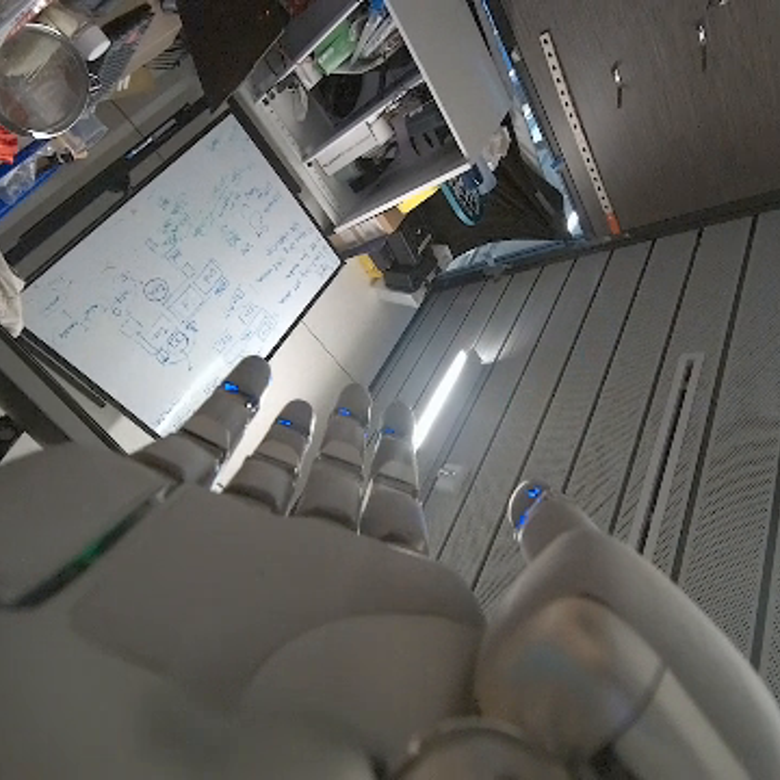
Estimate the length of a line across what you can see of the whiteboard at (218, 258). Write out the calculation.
True span ~ 105.8 cm
Edges: (85, 373), (292, 195)
Apparent span = sqrt((292 - 85)**2 + (373 - 195)**2) = 273 px
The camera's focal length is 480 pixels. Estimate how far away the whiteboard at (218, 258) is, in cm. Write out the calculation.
Depth = focal length * true span / apparent span = 480 * 105.8 / 273 = 186.0 cm
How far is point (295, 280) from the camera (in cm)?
216.3
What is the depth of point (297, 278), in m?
2.168
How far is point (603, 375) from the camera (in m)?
1.833
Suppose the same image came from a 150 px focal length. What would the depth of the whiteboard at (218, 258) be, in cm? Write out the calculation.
Depth = focal length * true span / apparent span = 150 * 105.8 / 273 = 58.1 cm
